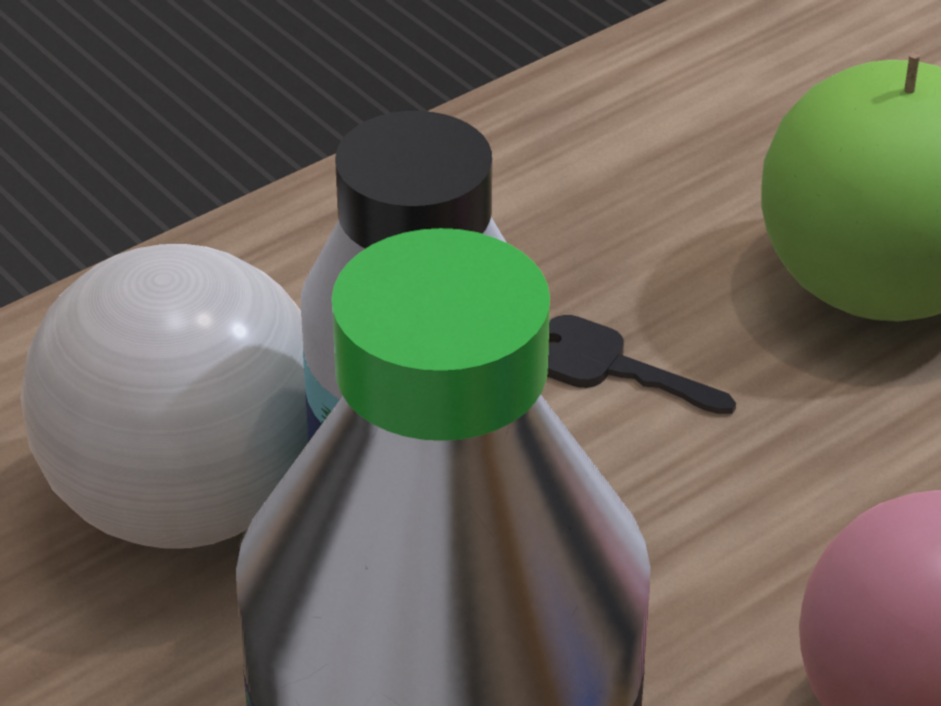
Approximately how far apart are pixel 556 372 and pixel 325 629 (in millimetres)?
242

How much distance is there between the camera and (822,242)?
0.571 m

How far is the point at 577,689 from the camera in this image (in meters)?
0.351

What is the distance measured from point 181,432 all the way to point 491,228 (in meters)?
0.080

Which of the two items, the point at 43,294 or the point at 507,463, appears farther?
the point at 43,294

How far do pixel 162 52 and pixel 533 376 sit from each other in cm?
199.1

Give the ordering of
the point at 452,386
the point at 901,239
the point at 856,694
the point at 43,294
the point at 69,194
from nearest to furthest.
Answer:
the point at 452,386 < the point at 856,694 < the point at 901,239 < the point at 43,294 < the point at 69,194

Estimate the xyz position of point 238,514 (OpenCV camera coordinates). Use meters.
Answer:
(-0.049, 0.034, 0.516)

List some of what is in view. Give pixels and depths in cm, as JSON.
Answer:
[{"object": "key", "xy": [604, 357], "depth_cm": 58.7}]

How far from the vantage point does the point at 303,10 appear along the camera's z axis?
2.332 m

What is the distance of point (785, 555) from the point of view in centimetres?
54.2

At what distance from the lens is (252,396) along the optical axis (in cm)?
50.4

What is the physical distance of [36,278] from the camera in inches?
79.99

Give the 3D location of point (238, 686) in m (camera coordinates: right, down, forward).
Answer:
(-0.049, 0.071, 0.513)

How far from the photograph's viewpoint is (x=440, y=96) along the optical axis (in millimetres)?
2227

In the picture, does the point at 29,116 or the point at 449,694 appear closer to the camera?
the point at 449,694

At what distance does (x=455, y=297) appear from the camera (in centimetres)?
33.3

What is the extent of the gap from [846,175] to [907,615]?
13.8cm
